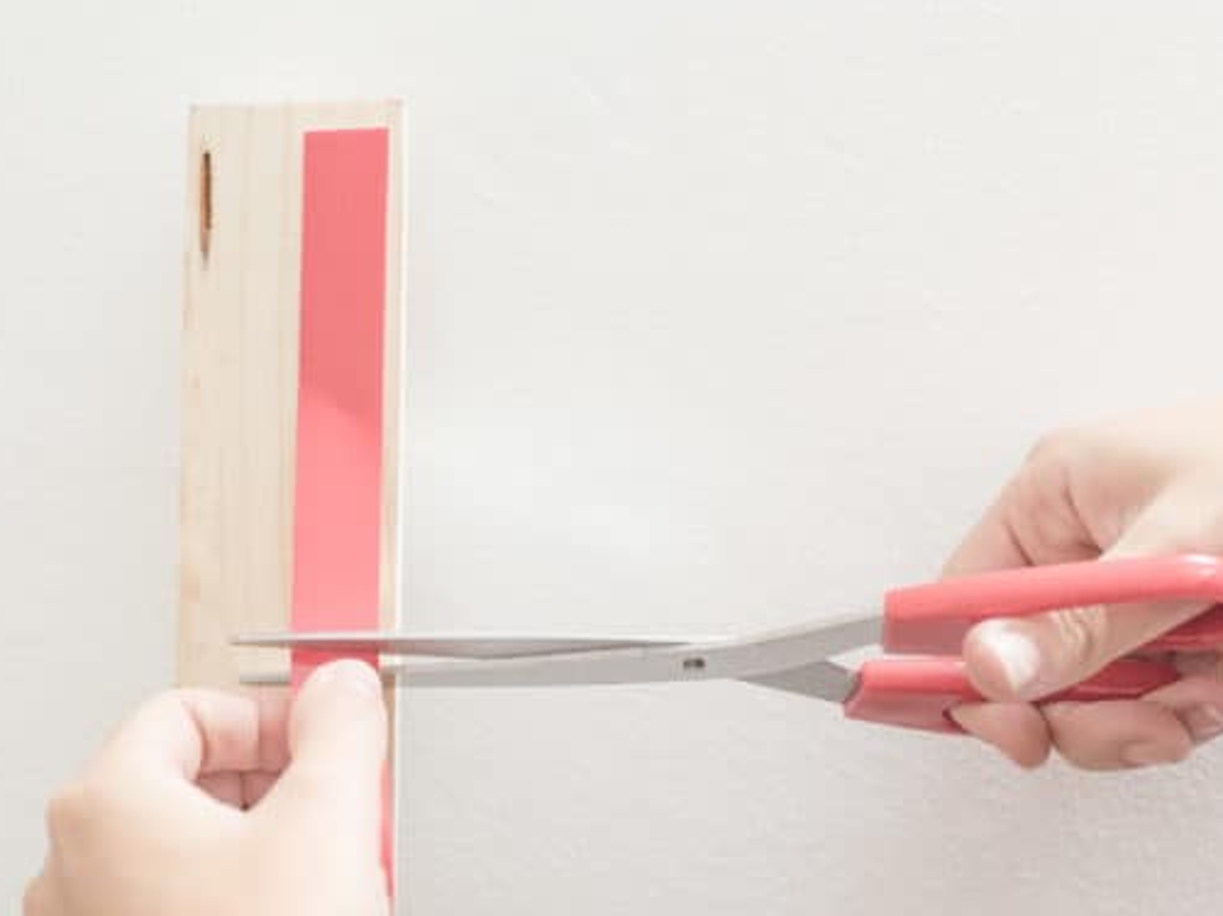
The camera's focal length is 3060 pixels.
real distance the red adhesive tape at pixel (338, 396) to the red scissor handle at pixel (1028, 599) (mm): 148
the red adhesive tape distance from viewpoint (mm): 647
the red scissor handle at pixel (1028, 599) camera depth (mm): 611
